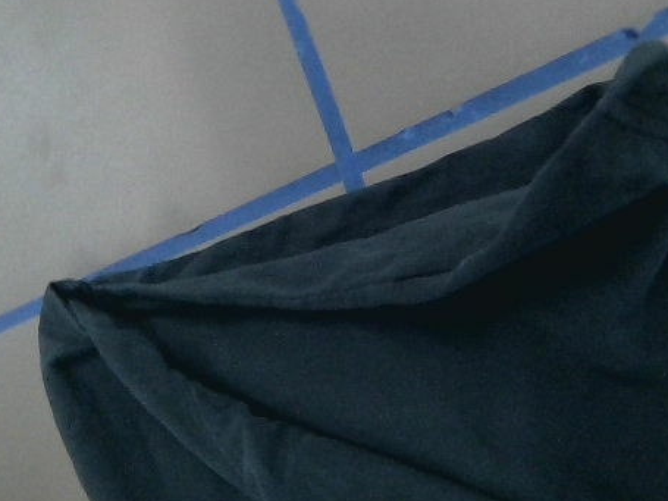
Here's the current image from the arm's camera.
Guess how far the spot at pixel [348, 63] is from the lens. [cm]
around 31.1 cm
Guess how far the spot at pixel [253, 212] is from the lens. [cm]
around 33.4 cm
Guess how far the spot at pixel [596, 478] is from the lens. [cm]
around 25.2 cm
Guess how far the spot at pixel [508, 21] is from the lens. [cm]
around 28.0 cm
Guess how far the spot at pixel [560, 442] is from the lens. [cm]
around 25.8 cm
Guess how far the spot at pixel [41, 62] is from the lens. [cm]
around 39.4 cm
